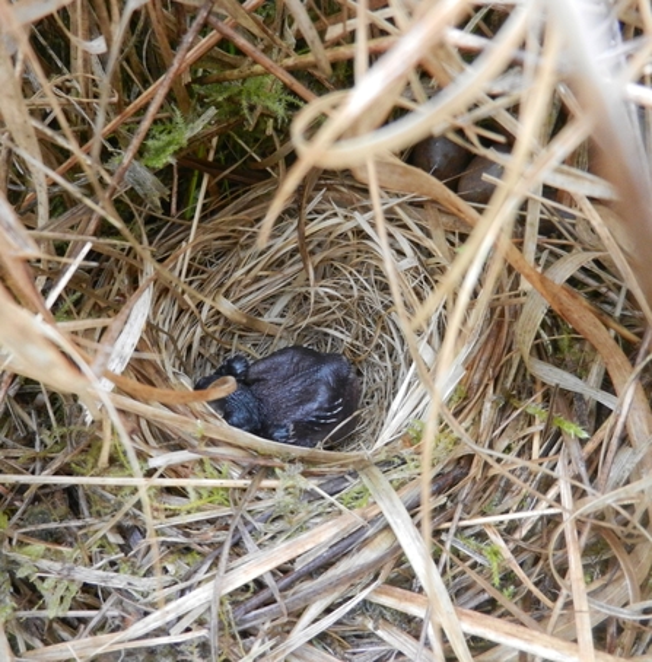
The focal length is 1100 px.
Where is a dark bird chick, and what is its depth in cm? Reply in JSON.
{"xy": [290, 395], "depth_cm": 27.4}
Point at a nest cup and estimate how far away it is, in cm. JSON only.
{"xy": [307, 304], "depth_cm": 28.8}
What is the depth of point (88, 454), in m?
0.232
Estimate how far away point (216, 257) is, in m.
0.276
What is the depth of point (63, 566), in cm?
22.4
